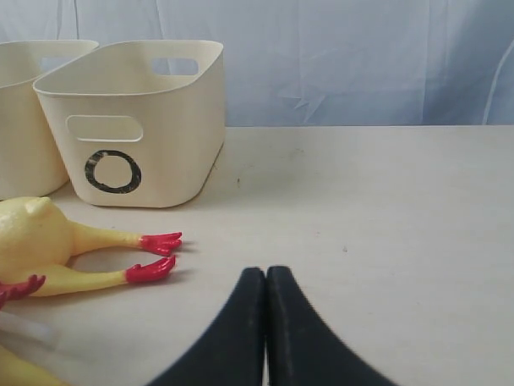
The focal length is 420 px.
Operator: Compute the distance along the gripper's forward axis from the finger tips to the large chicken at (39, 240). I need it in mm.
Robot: 225 mm
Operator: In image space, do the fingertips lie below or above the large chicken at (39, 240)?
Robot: below
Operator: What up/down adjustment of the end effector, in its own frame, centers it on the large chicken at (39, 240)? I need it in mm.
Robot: 100 mm down
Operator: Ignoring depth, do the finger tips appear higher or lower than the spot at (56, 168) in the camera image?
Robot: lower
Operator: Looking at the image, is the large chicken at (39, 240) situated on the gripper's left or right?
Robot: left
